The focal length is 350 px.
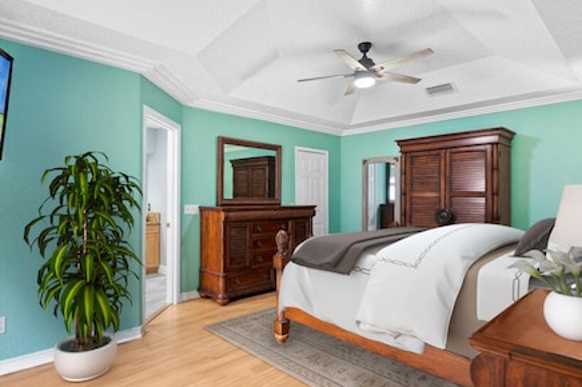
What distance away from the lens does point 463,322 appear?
198cm

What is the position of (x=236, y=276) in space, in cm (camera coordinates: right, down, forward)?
(-65, 99, 404)

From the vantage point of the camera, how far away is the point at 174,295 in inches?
153

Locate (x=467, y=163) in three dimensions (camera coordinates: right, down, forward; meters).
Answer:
(2.09, -0.35, 4.42)

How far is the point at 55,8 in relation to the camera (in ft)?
7.27

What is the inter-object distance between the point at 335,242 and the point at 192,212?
2207 mm

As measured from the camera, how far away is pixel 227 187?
4520 mm

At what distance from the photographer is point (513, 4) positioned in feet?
8.97

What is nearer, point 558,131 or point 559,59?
point 559,59

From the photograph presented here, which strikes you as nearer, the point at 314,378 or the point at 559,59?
the point at 314,378

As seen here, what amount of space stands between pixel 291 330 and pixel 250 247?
1.28 metres

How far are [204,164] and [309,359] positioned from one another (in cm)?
264

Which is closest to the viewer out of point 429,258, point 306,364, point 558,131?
point 429,258

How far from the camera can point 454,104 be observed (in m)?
4.76

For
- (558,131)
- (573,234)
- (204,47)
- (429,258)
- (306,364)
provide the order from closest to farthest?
(573,234), (429,258), (306,364), (204,47), (558,131)

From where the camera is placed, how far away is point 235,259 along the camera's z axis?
404 cm

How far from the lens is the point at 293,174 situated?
5446 millimetres

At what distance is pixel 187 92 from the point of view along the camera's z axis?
3806 millimetres

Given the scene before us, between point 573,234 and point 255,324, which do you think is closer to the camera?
point 573,234

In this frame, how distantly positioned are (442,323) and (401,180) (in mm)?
3384

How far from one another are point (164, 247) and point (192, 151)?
2.05m

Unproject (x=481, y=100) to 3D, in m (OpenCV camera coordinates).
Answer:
(2.31, -1.13, 4.57)

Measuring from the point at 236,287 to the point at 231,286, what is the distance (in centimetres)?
8
